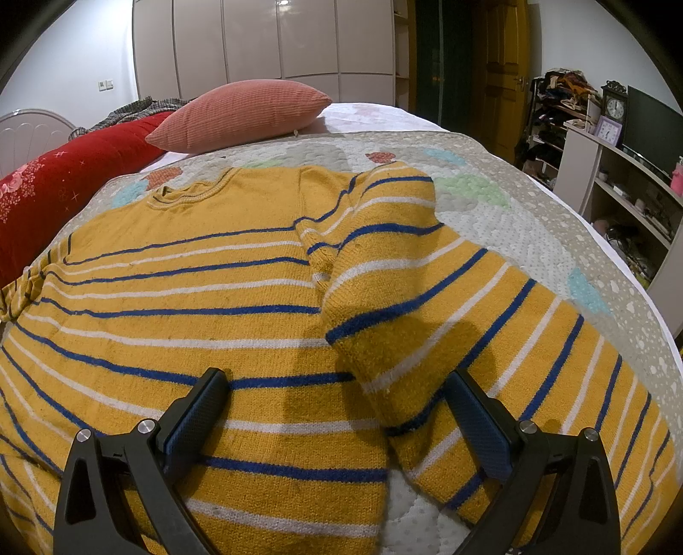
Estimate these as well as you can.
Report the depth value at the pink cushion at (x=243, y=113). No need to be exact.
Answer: 415 mm.
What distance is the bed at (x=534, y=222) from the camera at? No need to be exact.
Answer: 201 mm.
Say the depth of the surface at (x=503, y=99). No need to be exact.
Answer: 1507 mm.
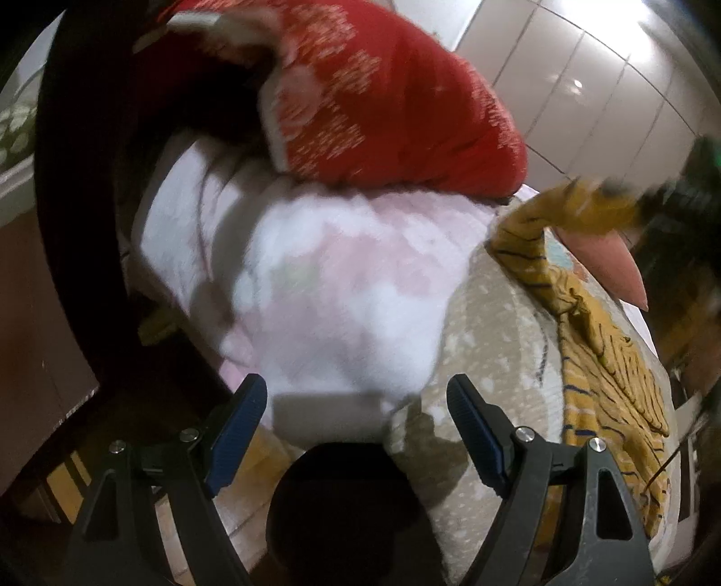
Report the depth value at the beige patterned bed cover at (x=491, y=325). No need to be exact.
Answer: 219 mm.
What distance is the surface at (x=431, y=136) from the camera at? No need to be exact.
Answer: 284 mm.
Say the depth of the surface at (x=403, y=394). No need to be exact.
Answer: 170 mm.
